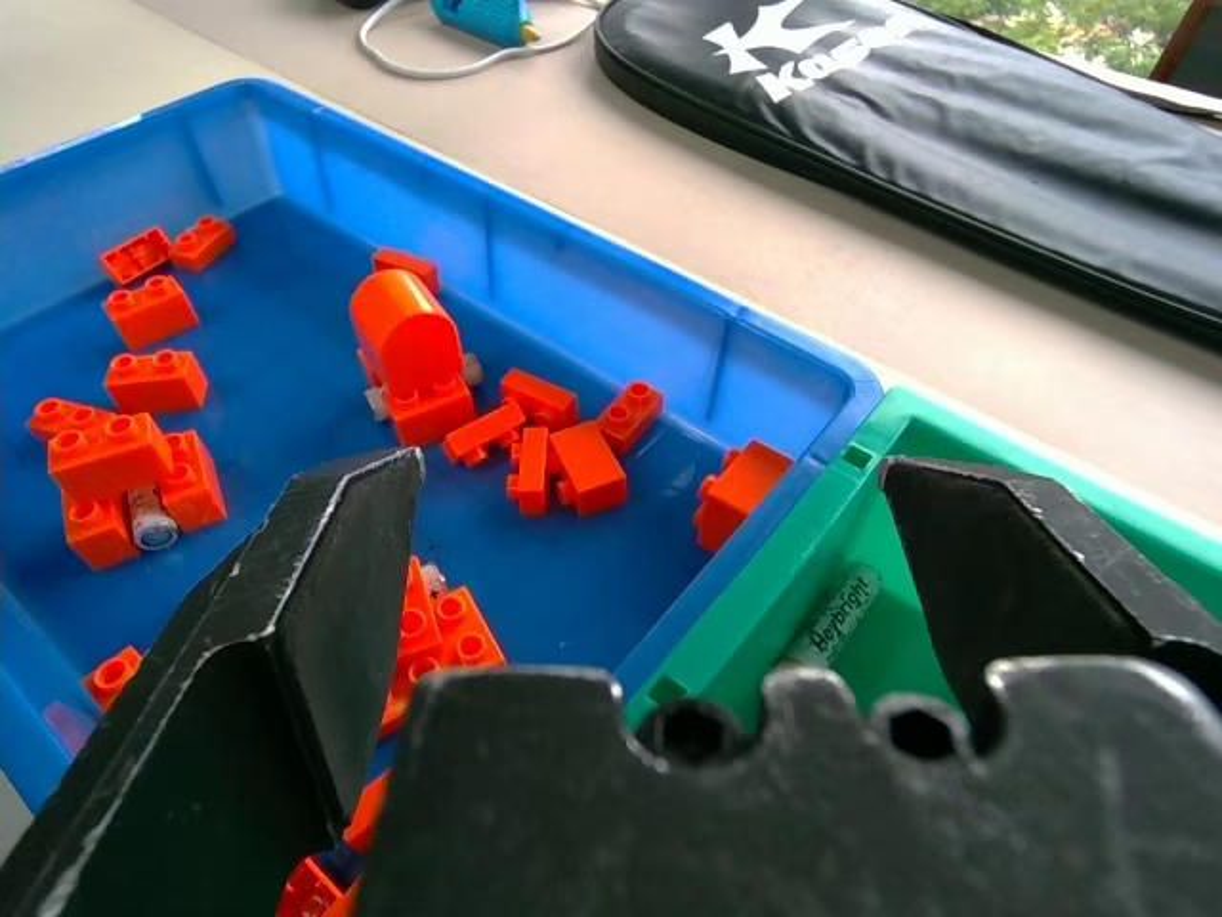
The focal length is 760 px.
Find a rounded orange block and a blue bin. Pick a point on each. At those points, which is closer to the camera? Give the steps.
Rounded orange block: at (409, 339), depth ~ 26.2 cm
Blue bin: at (548, 297), depth ~ 29.5 cm
Depths: 26.2 < 29.5
Closer to the camera: rounded orange block
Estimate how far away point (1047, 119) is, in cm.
40.0
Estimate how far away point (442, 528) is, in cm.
25.5
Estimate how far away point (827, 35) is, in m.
0.457
